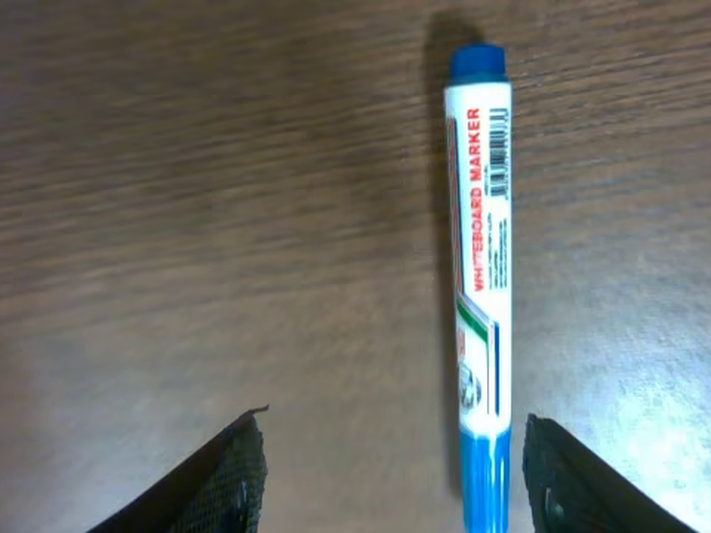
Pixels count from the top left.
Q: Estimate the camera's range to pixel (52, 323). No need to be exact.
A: 162mm
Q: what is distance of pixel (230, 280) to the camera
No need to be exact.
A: 148mm
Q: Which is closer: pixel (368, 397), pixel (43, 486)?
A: pixel (368, 397)
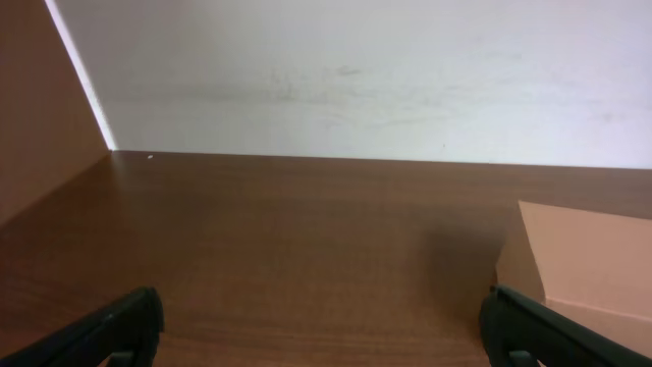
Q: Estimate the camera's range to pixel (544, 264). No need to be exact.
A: 274mm
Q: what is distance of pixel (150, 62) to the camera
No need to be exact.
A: 621mm
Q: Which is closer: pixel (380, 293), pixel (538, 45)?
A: pixel (380, 293)
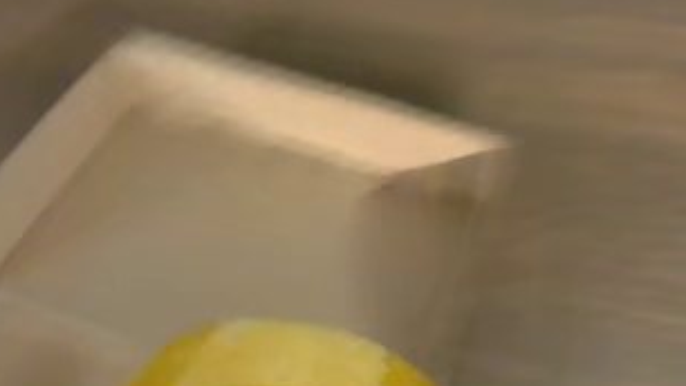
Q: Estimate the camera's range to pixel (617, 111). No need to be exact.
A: 378mm
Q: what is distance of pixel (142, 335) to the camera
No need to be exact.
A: 314mm
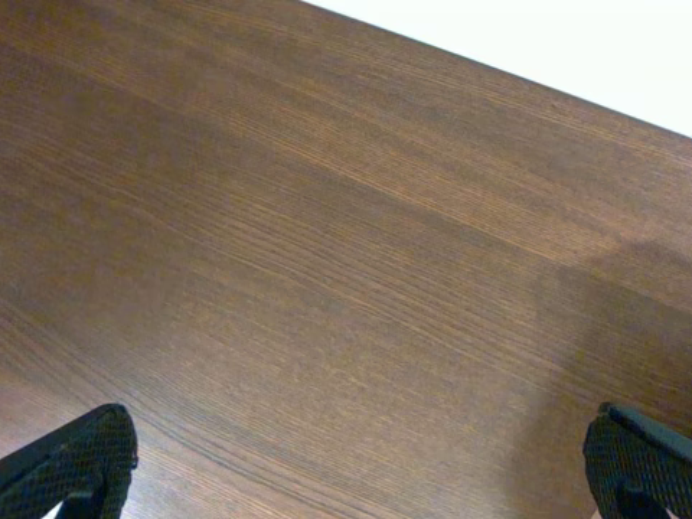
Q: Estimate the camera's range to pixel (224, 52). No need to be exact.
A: 460mm
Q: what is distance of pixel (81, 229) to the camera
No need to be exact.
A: 444mm
